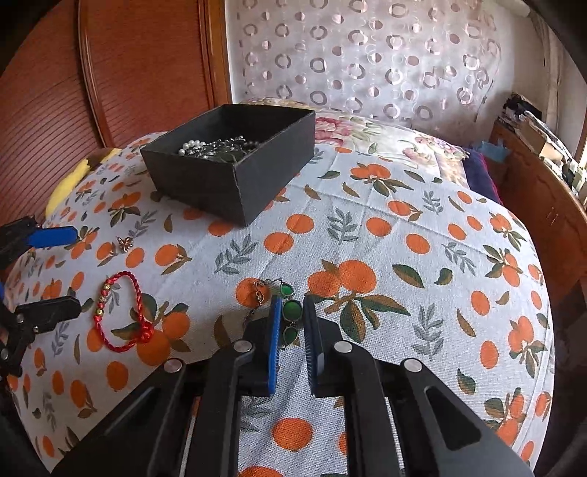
the point at (115, 244) z distance from camera (meters): 0.166
the point at (362, 154) depth value (meters): 0.243
viewer distance to the point at (152, 219) (meters): 0.184
